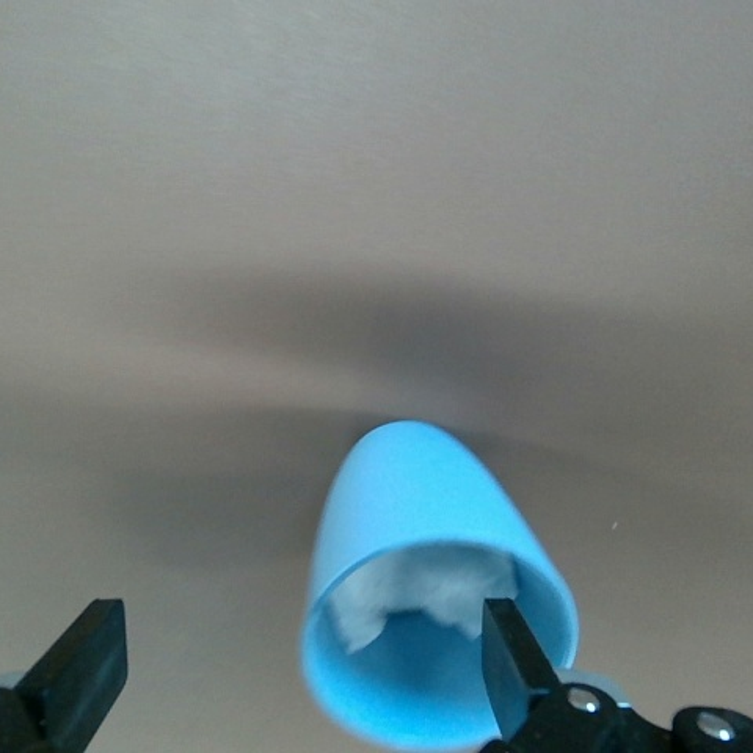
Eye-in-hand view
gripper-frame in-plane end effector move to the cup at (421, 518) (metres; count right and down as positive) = (+0.03, -0.02)
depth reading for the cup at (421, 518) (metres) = 0.18
